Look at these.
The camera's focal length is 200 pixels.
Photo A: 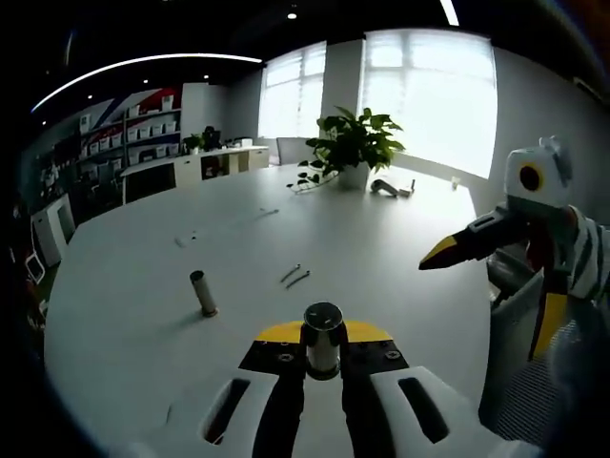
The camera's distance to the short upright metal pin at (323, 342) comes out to 10 centimeters.
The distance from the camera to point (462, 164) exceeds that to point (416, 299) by 149 centimeters.
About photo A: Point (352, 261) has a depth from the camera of 37 centimeters.
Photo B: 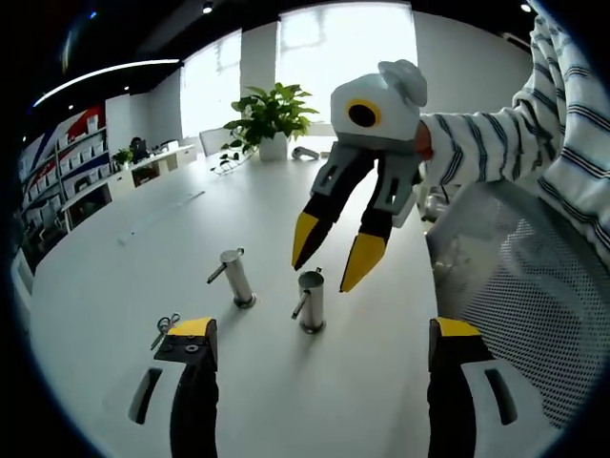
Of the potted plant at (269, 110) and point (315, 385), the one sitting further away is the potted plant at (269, 110).
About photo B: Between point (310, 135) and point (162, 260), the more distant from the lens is point (310, 135).
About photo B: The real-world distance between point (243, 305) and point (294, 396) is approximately 11 centimeters.
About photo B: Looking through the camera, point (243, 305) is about 20 centimeters away.
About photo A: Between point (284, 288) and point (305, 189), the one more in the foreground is point (284, 288).
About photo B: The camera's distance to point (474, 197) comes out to 25 centimeters.
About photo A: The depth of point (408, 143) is 212 centimeters.
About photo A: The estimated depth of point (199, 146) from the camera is 246 centimeters.
